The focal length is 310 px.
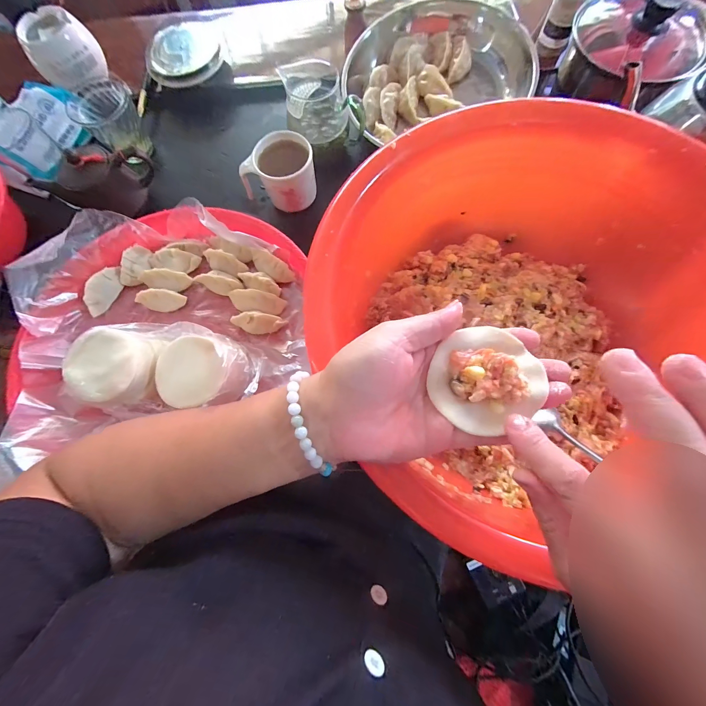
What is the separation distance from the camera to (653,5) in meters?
0.358

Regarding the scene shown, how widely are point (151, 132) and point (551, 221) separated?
0.630 m

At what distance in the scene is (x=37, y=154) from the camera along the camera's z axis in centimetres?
45.4

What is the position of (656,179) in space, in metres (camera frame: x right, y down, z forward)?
(0.298, -0.170, 0.300)

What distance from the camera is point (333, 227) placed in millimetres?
270

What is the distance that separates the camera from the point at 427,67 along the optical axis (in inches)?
17.94

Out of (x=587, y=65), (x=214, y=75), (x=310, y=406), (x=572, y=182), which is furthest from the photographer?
(x=214, y=75)

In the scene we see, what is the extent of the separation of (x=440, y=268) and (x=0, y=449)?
487mm

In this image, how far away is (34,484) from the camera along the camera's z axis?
0.199 metres

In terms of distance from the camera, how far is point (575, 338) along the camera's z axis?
0.324 metres

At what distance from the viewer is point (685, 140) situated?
0.895 feet

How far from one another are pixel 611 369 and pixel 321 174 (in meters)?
0.449

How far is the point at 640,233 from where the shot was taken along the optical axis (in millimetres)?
332

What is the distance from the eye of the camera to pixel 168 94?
1.655 ft

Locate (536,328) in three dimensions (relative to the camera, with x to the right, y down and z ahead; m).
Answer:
(0.190, -0.026, 0.317)

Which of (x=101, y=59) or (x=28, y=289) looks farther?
(x=101, y=59)

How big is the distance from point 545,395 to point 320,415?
141 mm

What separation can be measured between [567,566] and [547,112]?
383 millimetres

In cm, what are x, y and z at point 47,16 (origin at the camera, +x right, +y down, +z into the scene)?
(-47.4, -52.3, 47.6)

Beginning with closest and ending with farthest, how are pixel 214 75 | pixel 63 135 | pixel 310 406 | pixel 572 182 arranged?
1. pixel 310 406
2. pixel 572 182
3. pixel 63 135
4. pixel 214 75

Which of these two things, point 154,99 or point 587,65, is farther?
point 154,99

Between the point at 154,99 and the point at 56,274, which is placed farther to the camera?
the point at 154,99

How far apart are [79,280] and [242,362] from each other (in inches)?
9.78
